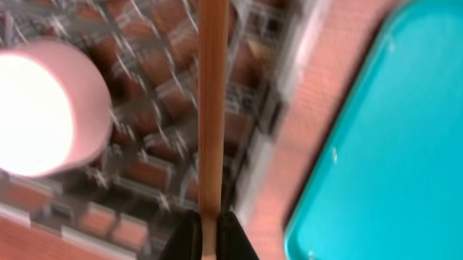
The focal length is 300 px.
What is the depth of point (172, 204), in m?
0.308
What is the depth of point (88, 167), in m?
0.319
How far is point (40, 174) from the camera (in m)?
0.240
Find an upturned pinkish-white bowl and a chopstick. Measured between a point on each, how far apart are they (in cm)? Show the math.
Upturned pinkish-white bowl: pixel (35, 110), depth ≈ 21.7 cm
Chopstick: pixel (210, 73), depth ≈ 7.3 cm
Gap across the image ≈ 12.9 cm
Depth gap = 21.7 - 7.3 = 14.4 cm
Distance = √(gap across the image² + depth gap²) = √(12.9² + 14.4²) = 19.3 cm
